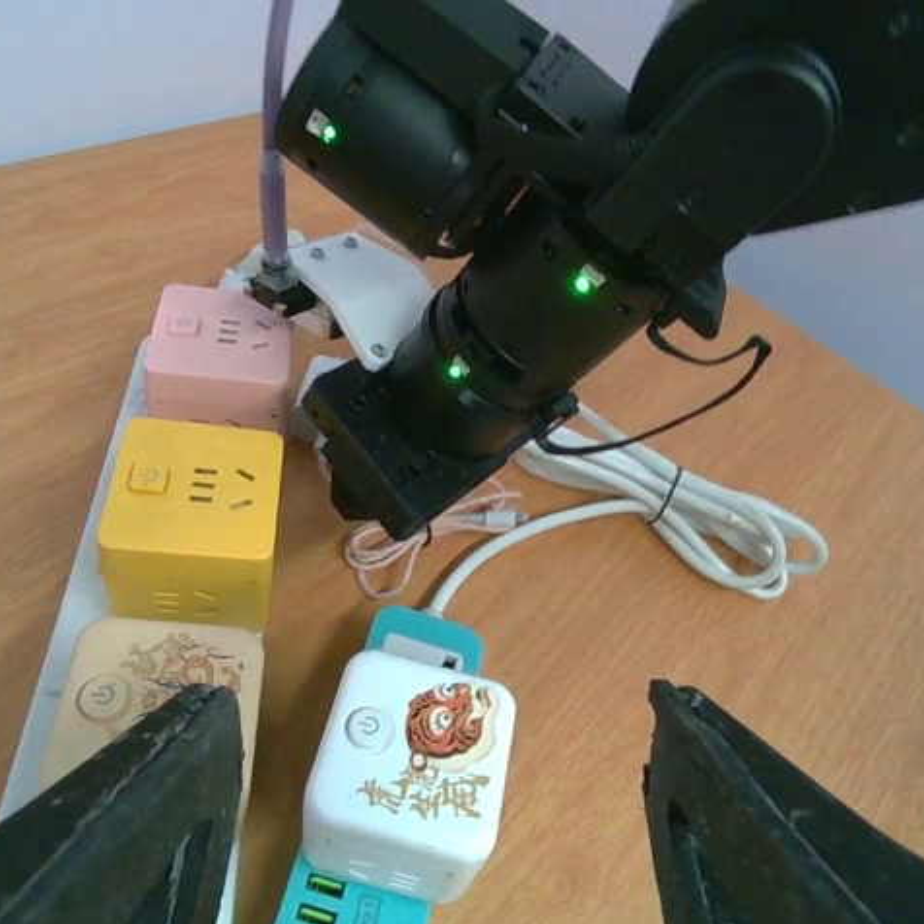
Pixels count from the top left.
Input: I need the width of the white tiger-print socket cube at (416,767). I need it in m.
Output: The estimated width of the white tiger-print socket cube at (416,767) is 0.05 m.
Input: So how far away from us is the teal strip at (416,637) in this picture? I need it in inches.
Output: From where the picture was taken, the teal strip at (416,637) is about 13 in away.
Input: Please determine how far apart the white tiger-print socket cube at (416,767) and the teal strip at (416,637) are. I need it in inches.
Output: The Euclidean distance from the white tiger-print socket cube at (416,767) to the teal strip at (416,637) measures 4 in.
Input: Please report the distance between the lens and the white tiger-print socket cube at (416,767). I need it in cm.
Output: The camera is separated from the white tiger-print socket cube at (416,767) by 22 cm.
